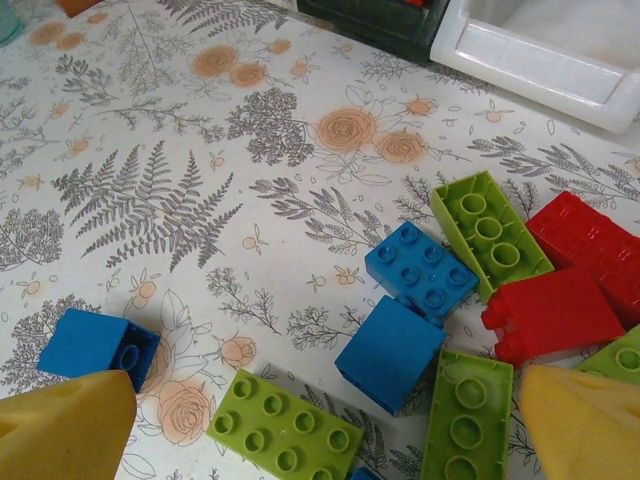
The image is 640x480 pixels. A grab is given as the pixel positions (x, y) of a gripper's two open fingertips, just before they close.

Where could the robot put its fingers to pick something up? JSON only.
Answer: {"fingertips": [[90, 406], [132, 307]]}

